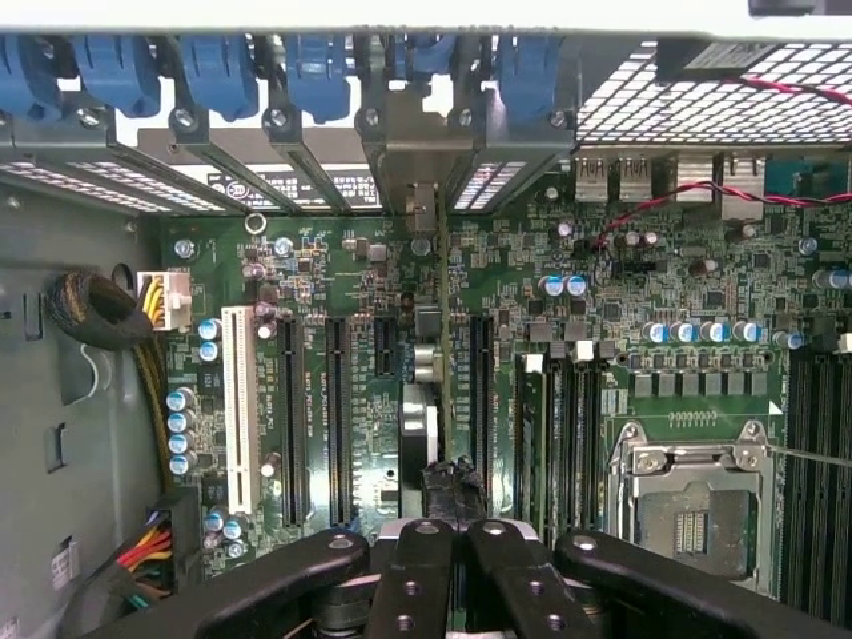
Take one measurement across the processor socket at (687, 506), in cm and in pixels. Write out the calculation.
Physical size ~ 7.7 cm
Opposite edges: (607, 506), (772, 506)
Size in pixels = 772 - 607 = 165 px
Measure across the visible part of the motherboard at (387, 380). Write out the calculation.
Physical size ~ 27.4 cm
Opposite edges: (168, 373), (790, 395)
Size in pixels = sqrt((790 - 168)**2 + (395 - 373)**2) = 622 px
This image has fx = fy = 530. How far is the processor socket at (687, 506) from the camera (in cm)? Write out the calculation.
Distance from the camera = focal length * physical size / size in pixels = 530 * 7.7 / 165 = 24.7 cm
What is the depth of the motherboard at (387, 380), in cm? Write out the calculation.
Distance from the camera = focal length * physical size / size in pixels = 530 * 27.4 / 622 = 23.3 cm
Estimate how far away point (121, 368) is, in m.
0.204
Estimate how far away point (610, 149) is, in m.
0.193
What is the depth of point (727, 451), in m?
0.232
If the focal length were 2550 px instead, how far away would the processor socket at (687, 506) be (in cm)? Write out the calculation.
Distance from the camera = focal length * physical size / size in pixels = 2550 * 7.7 / 165 = 119.0 cm
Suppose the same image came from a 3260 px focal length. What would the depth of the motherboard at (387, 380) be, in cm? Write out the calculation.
Distance from the camera = focal length * physical size / size in pixels = 3260 * 27.4 / 622 = 143.6 cm
